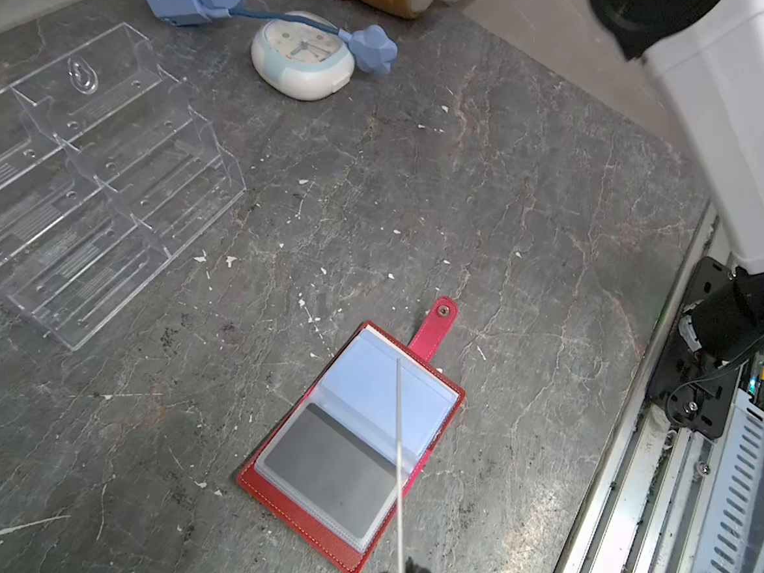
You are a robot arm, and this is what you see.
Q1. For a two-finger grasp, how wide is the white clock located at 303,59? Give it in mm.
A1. about 106mm

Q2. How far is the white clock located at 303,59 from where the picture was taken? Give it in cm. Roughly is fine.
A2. about 47cm

